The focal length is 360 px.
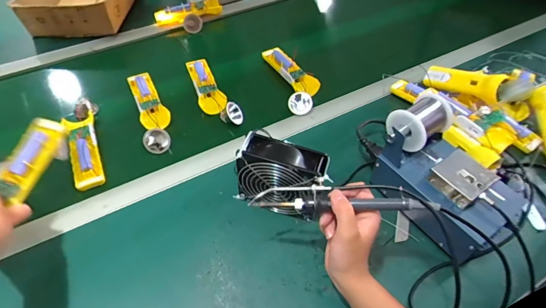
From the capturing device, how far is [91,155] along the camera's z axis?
0.594 meters

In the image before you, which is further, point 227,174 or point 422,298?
point 227,174

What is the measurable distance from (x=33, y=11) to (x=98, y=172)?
1.546ft

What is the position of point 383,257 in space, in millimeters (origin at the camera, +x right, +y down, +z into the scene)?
(157, 147, 505)

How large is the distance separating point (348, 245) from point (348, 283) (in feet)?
0.159

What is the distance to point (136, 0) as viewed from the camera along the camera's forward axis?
3.169 ft

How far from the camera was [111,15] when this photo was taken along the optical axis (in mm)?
810

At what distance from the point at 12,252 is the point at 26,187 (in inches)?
3.83

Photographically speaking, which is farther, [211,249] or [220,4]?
[220,4]

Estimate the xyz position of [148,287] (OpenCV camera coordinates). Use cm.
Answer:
(-16.8, 18.0, 47.9)

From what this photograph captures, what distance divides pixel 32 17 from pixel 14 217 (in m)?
0.574

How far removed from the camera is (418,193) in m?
0.500

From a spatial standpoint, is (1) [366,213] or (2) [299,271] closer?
(1) [366,213]

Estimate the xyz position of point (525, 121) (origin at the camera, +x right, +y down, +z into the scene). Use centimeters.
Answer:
(43.3, -5.6, 61.2)

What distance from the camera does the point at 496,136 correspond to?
568 millimetres

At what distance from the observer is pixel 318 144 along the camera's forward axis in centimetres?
60.4

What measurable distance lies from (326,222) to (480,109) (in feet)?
1.215

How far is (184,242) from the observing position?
515 mm

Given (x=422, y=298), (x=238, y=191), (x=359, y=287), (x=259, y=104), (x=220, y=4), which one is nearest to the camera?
(x=359, y=287)

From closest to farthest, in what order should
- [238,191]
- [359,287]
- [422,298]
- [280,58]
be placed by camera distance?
[359,287] → [422,298] → [238,191] → [280,58]

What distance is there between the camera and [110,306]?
46.2cm

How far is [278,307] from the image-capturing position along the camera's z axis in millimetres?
463
